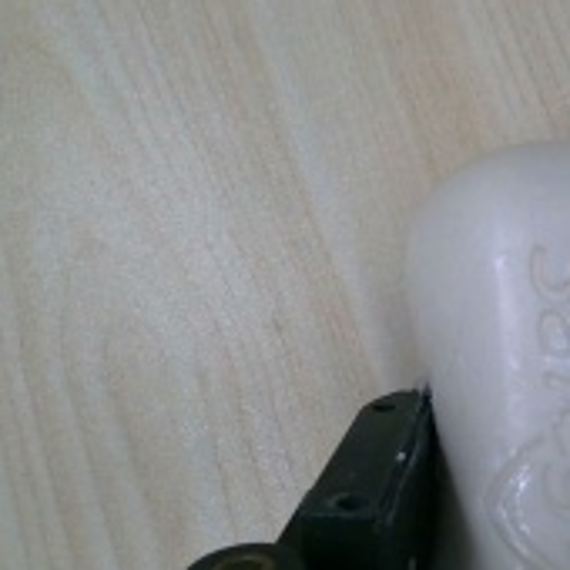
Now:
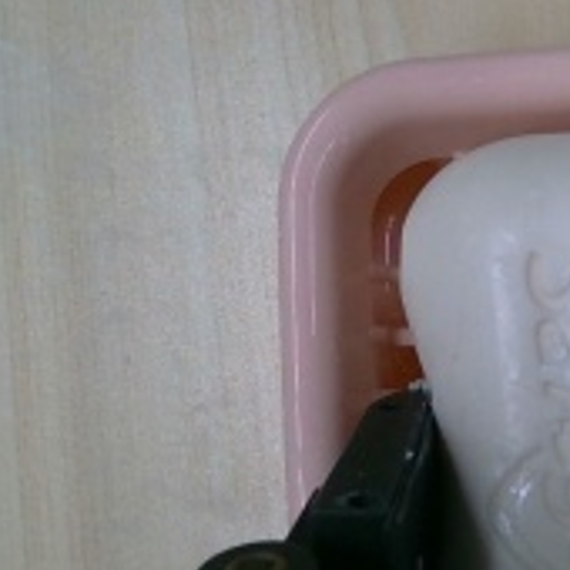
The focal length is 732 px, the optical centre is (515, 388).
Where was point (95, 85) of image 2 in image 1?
out of view
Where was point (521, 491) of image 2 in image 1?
moved
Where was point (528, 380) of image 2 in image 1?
moved
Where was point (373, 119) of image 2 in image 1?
out of view
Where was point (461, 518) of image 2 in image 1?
on the gripper
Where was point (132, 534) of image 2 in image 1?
out of view
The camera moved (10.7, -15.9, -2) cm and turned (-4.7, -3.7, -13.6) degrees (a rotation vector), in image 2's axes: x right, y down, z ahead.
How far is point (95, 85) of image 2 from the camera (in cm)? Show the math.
In image 1: out of view, so can't triangulate
Estimated depth ≈ 13.6 cm
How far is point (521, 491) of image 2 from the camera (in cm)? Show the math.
In image 1: it moved, so can't triangulate
Estimated depth ≈ 7.2 cm
